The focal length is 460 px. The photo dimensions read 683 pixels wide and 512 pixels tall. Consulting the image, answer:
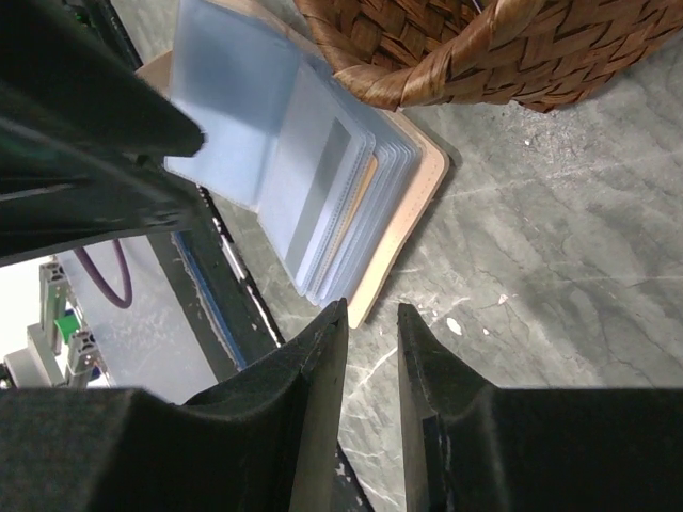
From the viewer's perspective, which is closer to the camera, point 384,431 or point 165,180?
point 165,180

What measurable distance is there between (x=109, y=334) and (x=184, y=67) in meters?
0.515

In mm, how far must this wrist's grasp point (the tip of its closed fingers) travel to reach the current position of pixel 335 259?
63

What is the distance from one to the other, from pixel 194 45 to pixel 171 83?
0.024 m

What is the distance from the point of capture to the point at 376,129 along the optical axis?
0.588ft

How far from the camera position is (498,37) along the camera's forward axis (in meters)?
0.068

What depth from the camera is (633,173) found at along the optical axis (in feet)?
0.409

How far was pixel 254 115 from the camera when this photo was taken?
230mm

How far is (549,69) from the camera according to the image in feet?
0.298

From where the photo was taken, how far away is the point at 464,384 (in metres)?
0.079

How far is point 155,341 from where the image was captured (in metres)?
0.500

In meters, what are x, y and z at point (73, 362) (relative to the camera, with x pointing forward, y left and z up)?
(0.770, 0.420, -0.167)

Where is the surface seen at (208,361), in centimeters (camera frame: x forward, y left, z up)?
(39.6, 10.9, -8.7)

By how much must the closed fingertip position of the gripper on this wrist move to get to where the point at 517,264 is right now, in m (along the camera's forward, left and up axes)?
(0.012, -0.054, 0.015)

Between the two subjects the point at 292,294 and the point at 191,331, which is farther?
the point at 191,331

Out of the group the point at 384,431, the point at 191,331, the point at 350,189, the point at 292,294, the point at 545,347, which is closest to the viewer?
the point at 545,347

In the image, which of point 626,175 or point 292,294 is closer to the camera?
point 626,175

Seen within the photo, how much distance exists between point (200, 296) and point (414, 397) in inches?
12.64

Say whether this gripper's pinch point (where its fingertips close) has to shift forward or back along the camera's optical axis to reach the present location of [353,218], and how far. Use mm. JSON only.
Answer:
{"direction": "forward", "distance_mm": 45}

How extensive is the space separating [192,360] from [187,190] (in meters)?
0.289

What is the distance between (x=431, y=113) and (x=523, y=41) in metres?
0.100

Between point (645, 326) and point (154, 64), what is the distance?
9.62 inches

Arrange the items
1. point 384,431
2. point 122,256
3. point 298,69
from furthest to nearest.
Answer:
point 122,256 > point 384,431 > point 298,69

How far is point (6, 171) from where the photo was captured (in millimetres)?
151

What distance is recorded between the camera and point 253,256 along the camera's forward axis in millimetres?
304

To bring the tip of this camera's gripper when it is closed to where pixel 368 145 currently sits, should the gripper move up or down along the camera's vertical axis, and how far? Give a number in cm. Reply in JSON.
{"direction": "up", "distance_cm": 5.9}

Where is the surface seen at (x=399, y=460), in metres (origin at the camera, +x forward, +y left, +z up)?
(0.246, -0.031, -0.109)
